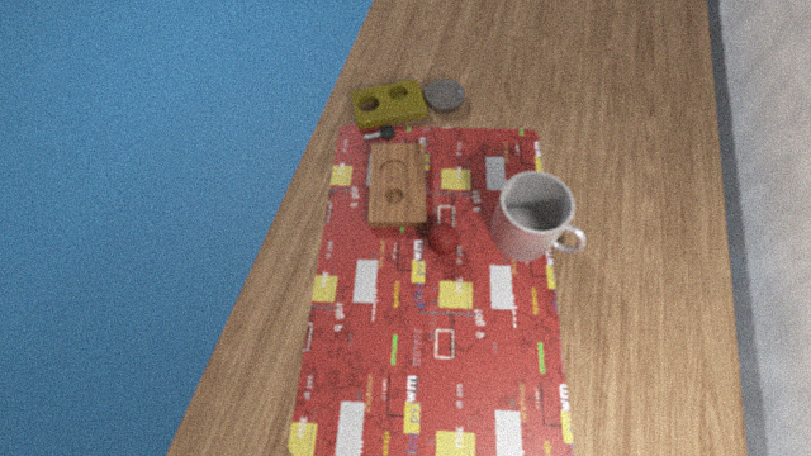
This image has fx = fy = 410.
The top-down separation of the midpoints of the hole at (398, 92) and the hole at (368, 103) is 53 millimetres.
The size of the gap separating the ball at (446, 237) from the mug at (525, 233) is 47 millimetres.
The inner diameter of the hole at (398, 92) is 32 millimetres.
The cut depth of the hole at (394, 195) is 8 millimetres.
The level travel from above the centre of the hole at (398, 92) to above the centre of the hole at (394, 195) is 196 millimetres.
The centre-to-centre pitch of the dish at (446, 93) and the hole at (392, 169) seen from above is 171 millimetres.
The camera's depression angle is 63 degrees.
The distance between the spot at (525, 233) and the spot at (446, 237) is 99 millimetres.
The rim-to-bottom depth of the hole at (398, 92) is 10 millimetres.
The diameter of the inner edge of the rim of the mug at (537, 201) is 80 millimetres.
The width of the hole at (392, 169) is 40 millimetres.
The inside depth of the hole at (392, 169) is 4 millimetres.
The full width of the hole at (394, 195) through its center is 27 millimetres.
